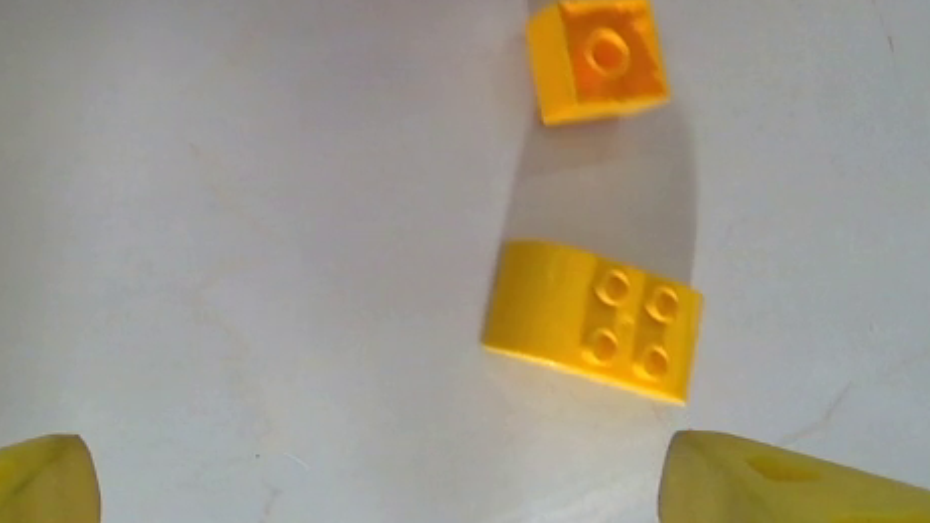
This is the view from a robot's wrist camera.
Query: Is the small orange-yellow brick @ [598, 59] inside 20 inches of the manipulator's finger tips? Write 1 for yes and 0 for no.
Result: 1
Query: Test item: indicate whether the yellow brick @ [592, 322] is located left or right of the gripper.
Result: right
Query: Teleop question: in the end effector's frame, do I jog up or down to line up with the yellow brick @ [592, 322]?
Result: down
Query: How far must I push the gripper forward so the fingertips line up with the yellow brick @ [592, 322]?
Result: 4.1 inches
